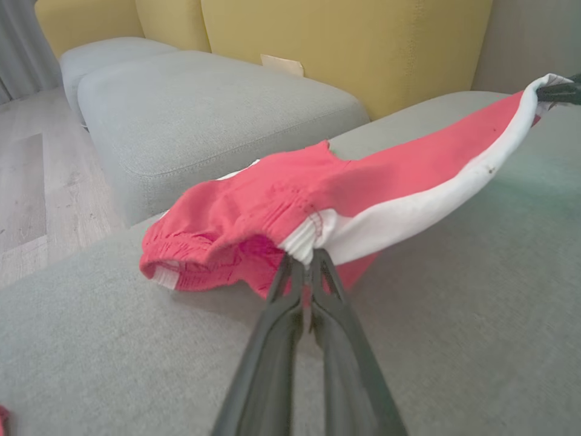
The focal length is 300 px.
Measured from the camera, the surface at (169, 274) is 9.0 in away.
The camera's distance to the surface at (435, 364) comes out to 6.7 in.
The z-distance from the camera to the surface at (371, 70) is 27.8 in.
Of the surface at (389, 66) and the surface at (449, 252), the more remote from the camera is the surface at (389, 66).
